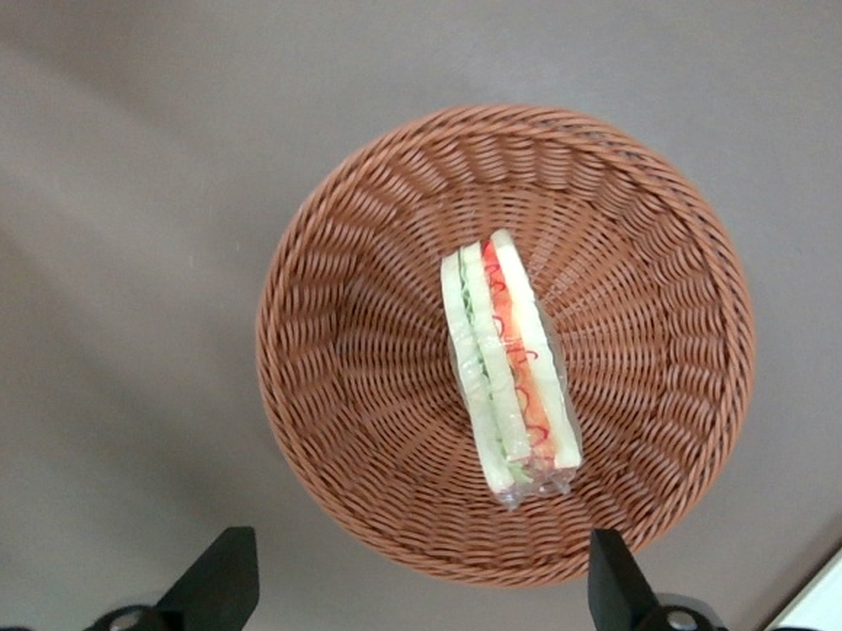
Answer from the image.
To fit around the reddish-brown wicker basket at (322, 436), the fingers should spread 28.8 centimetres.
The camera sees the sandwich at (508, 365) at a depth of 28.8 centimetres.
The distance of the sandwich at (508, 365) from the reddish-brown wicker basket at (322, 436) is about 15.1 centimetres.
